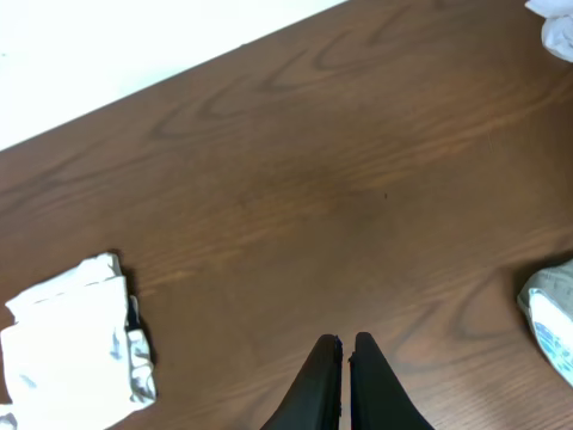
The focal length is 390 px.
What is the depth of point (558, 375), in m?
0.461
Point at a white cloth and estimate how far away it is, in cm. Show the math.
Location: (78, 366)
Opposite edges: (1, 341), (146, 341)
Apparent size = 146 - 1 = 145 px
Real size ≈ 19.0 cm
Distance from the camera = focal length * real size / apparent size = 390 * 19.0 / 145 = 51.1 cm
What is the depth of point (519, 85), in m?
0.601
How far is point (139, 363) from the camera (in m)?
0.485
